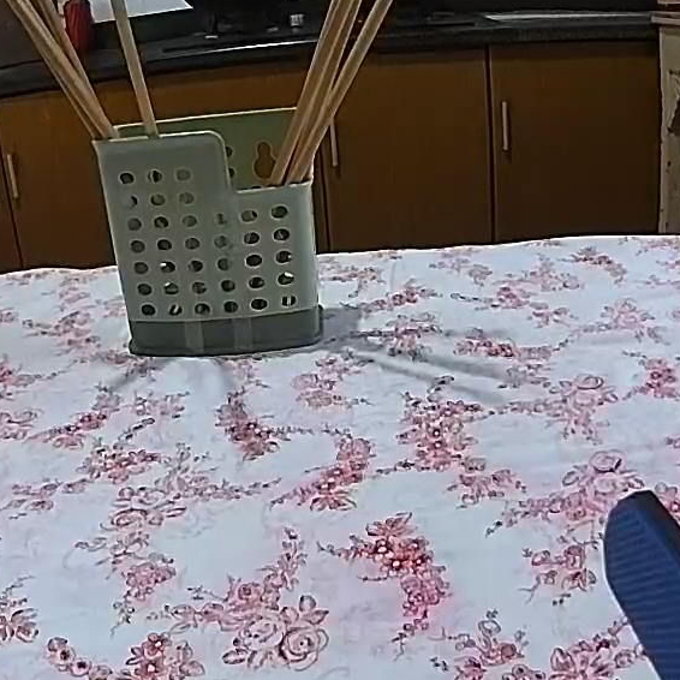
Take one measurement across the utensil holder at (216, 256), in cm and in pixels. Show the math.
Physical size ≈ 12.7 cm
Edges: (115, 247), (313, 223)
Apparent size = √((313 − 115)² + (247 − 223)²) = 199 px
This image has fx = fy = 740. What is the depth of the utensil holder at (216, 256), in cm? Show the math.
Distance from the camera = focal length × physical size / apparent size = 740 × 12.7 / 199 = 47.2 cm
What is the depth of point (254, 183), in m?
0.501
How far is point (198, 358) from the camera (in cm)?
47.5
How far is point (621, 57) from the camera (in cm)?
151.2
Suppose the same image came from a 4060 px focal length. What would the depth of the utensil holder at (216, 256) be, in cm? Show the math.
Distance from the camera = focal length × physical size / apparent size = 4060 × 12.7 / 199 = 259.1 cm
